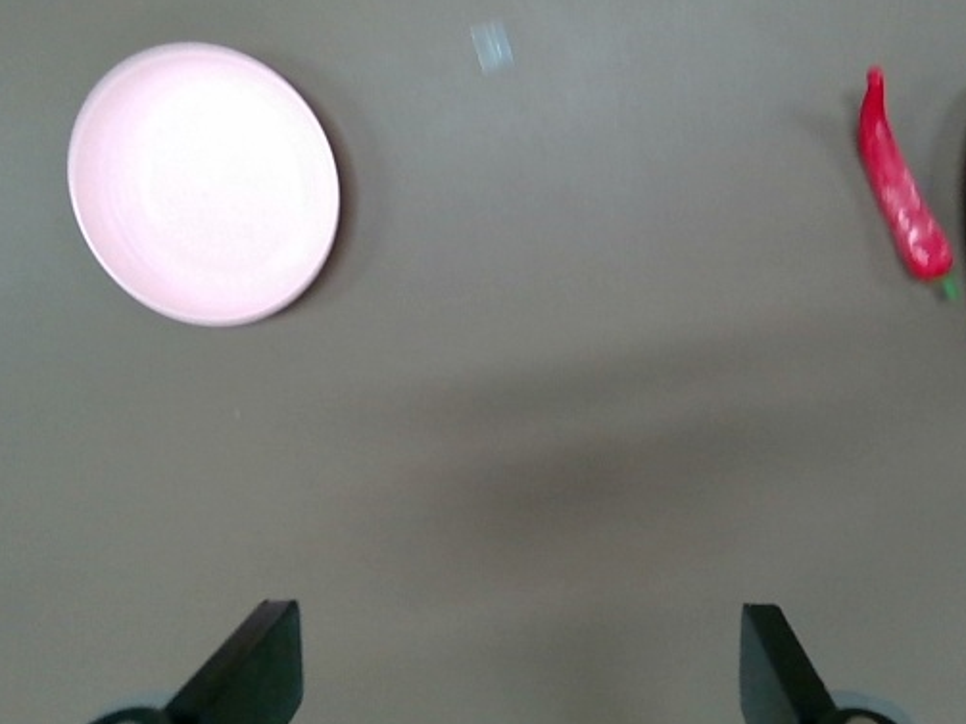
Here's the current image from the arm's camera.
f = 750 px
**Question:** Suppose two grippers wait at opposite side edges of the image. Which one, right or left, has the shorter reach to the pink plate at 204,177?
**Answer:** Left.

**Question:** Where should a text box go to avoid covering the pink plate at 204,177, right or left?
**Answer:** Right.

